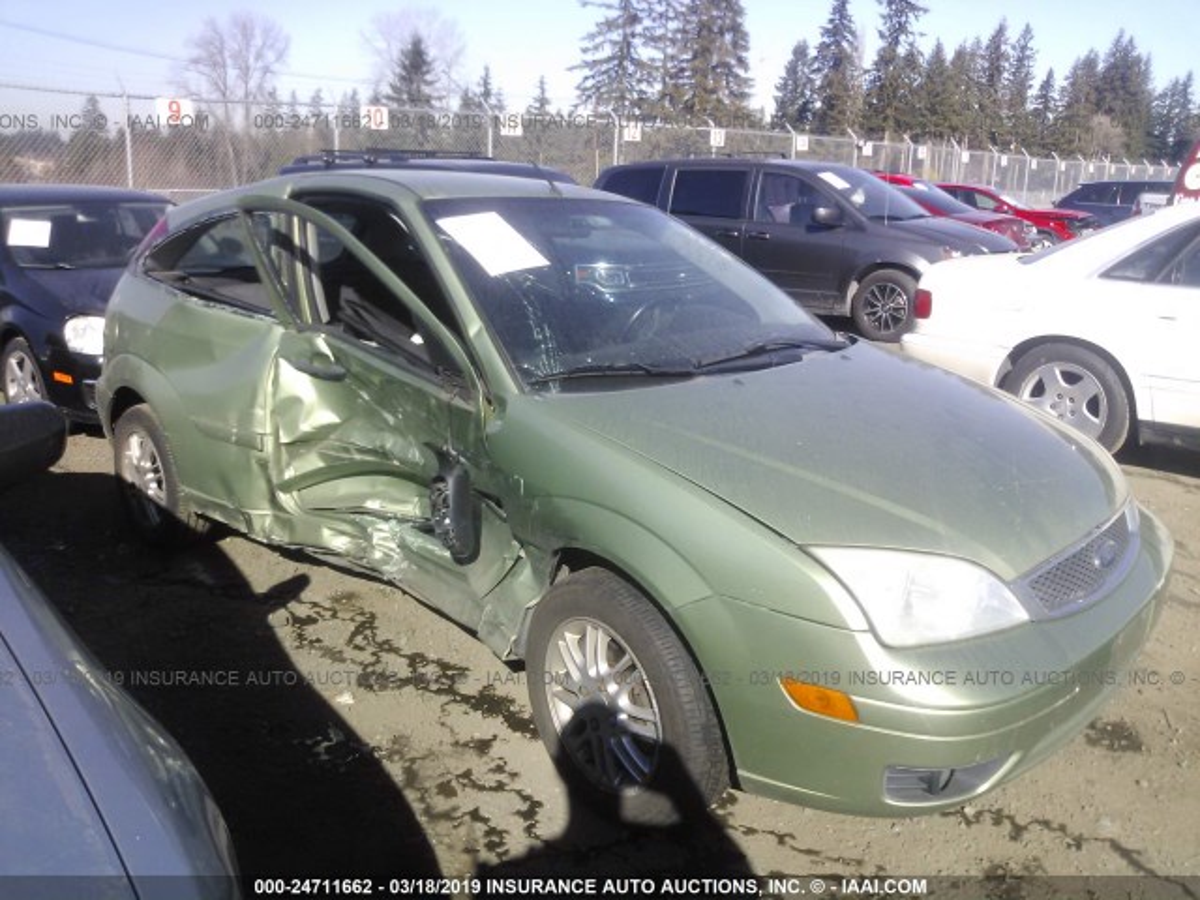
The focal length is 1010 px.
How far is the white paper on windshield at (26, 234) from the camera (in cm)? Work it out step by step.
Opposite edges: (7, 231), (50, 234)
Real size ~ 28.3 cm
Size in the image = sqrt((50 - 7)**2 + (234 - 231)**2) = 43 px
Distance from the camera = focal length * real size / size in the image = 1010 * 28.3 / 43 = 664.7 cm
